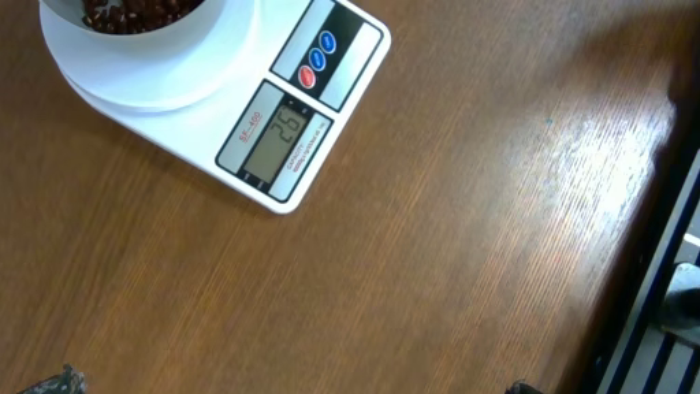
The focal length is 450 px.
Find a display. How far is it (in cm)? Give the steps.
Position in the image: (285, 129)
Opposite edges: (256, 175), (294, 112)
Span in pixels = √((294 − 256)² + (175 − 112)²) = 74 px
True span ≈ 5.1 cm
Depth = focal length × true span ÷ span in pixels = 450 × 5.1 ÷ 74 = 31.0 cm
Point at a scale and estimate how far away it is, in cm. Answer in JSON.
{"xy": [235, 86], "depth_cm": 29.7}
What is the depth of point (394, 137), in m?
0.32
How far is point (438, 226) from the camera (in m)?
0.31
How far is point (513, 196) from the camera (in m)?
0.31
